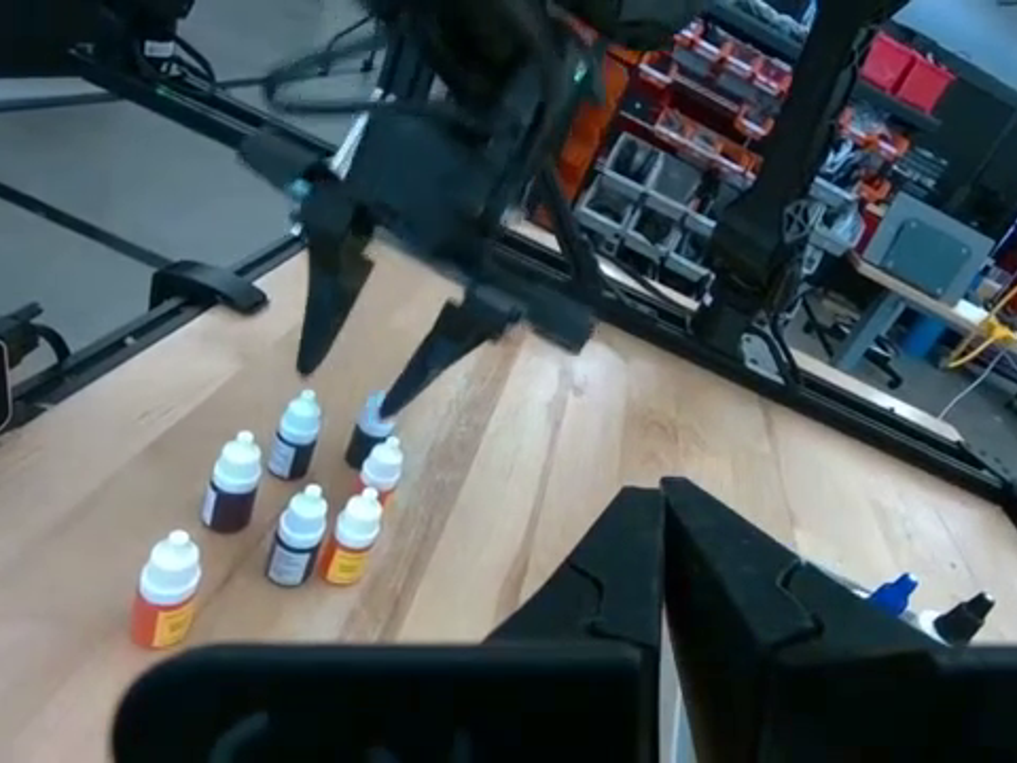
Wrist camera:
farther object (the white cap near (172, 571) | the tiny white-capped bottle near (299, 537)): The tiny white-capped bottle.
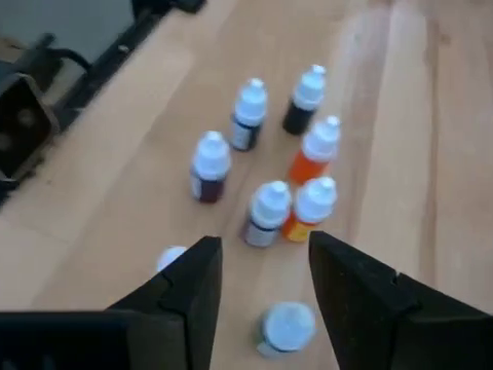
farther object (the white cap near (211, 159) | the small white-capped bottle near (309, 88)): The small white-capped bottle.
